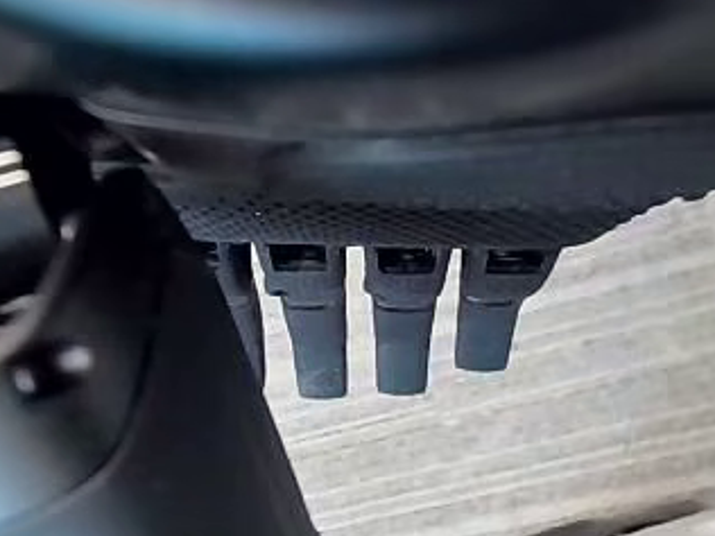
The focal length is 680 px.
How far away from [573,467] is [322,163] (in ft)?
1.769

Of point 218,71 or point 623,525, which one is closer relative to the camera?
point 218,71

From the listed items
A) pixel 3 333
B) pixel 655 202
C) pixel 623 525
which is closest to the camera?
pixel 3 333

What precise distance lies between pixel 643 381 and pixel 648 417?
29 millimetres

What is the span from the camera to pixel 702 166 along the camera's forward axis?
0.074m

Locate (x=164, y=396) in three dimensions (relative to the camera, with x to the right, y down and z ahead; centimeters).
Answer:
(-1.7, 1.2, 6.1)

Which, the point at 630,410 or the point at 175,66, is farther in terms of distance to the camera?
the point at 630,410

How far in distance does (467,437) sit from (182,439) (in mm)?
532

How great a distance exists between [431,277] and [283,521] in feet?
0.269

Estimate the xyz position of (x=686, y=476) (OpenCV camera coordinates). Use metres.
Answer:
(0.264, 0.168, 0.528)

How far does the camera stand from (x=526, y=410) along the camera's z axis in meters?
0.557

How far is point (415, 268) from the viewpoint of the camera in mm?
144

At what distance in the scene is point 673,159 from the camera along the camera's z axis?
0.072 meters

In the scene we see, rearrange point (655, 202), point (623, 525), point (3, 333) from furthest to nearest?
1. point (623, 525)
2. point (655, 202)
3. point (3, 333)

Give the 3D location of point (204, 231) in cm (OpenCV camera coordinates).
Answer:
(-2.0, -0.5, 9.2)

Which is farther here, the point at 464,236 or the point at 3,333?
the point at 464,236

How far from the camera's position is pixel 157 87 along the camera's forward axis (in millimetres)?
59

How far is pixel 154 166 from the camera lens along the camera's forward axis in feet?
0.228

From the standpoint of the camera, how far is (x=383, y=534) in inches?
22.67

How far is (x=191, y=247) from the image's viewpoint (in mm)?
69

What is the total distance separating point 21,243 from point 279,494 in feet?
0.120

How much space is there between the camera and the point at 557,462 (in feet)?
1.798

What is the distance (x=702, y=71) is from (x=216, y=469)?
0.058 m
